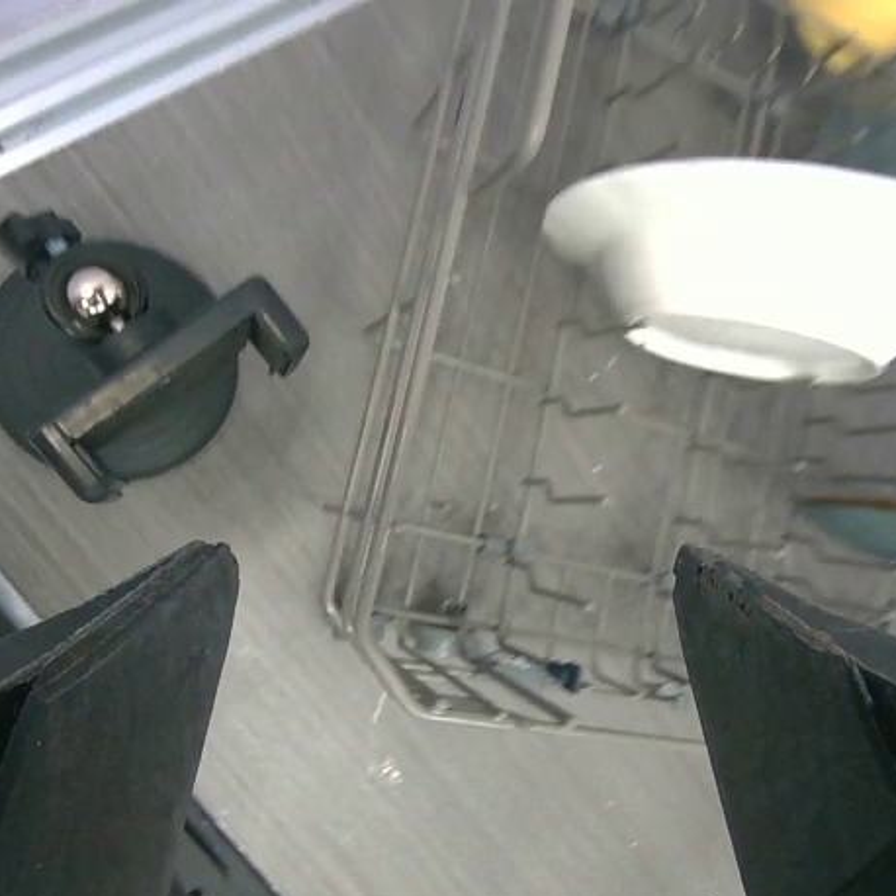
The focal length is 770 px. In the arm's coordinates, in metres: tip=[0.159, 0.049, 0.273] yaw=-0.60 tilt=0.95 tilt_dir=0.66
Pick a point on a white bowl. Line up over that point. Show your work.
White bowl: pixel (752, 268)
Spot straight below the gripper: (254, 516)
Offset right in the picture ≈ 0.156 m
Offset up in the picture ≈ 0.097 m
Picture right, in the arm's axes = (cos(yaw), sin(yaw)) = (cos(-0.60), sin(-0.60)) = (0.825, -0.565)
Picture up, in the arm's axes = (-sin(yaw), cos(yaw)) = (0.565, 0.825)
Move = offset right · picture right + offset up · picture up = 0.156 · (0.825, -0.565) + 0.097 · (0.565, 0.825) = (0.184, -0.008) m
Goal = tip + move = (0.159, 0.049) + (0.184, -0.008) = (0.343, 0.041) m
Length of the move = √(0.184² + (-0.008)²) = 0.184 m
Already lined up (within 0.02 m)? 0.184 ≥ 0.02, so no
